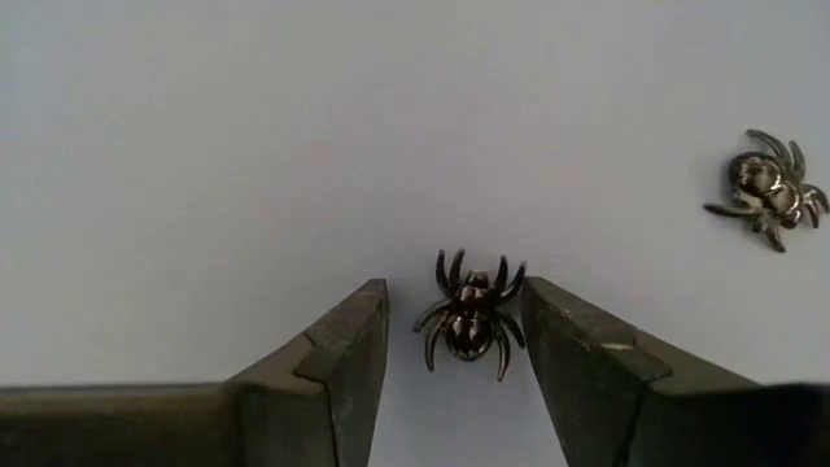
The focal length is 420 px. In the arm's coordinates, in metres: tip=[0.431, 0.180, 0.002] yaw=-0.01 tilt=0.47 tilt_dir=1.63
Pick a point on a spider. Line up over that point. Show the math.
Spider: pixel (773, 199)
Going straight down, the gripper lands at: (455, 304)
Error right in the picture ~ 0.082 m
Error up in the picture ~ 0.027 m
Picture right, in the arm's axes = (cos(yaw), sin(yaw)) = (cos(-0.01), sin(-0.01)) = (1.000, -0.010)
Picture up, in the arm's axes = (-sin(yaw), cos(yaw)) = (0.010, 1.000)
Move = error right * picture right + error up * picture up = 0.082 * (1.000, -0.010) + 0.027 * (0.010, 1.000) = (0.082, 0.026) m
New position = tip + move = (0.431, 0.180) + (0.082, 0.026) = (0.513, 0.206) m
Distance to move = sqrt(0.082**2 + 0.026**2) = 0.086 m
Already lined up (within 0.02 m)? 0.086 >= 0.02, so no
